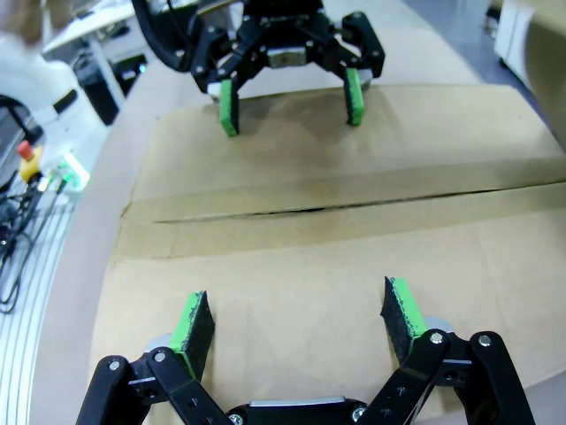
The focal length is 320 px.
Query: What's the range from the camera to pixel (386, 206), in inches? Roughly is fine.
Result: 7 inches
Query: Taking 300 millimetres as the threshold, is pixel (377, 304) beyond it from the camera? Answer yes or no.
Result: No
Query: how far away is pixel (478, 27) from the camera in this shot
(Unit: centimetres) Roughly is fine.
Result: 266 centimetres
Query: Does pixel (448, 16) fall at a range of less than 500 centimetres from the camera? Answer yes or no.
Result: Yes
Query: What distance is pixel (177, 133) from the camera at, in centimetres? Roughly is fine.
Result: 24 centimetres
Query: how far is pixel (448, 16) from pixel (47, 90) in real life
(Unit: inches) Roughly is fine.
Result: 157 inches
